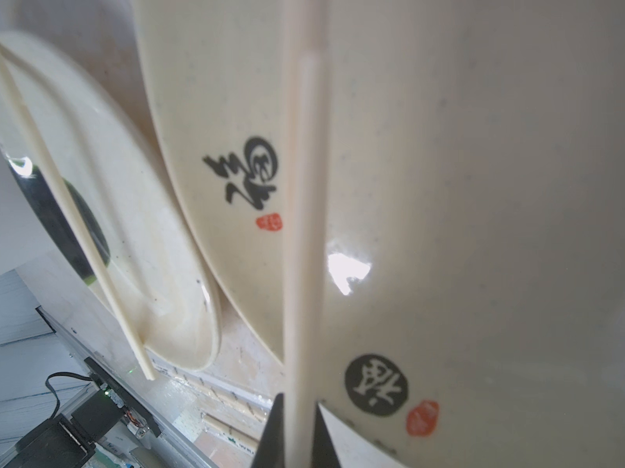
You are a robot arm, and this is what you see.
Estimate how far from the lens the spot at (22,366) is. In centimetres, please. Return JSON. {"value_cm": 51.8}
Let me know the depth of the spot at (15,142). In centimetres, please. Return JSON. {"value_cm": 10.9}
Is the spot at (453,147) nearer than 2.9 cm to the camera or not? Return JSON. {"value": false}
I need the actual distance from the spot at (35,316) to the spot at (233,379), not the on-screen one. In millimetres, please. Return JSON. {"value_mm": 663}
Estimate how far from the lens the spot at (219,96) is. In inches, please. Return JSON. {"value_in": 2.3}
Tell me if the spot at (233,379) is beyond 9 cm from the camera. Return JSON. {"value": true}
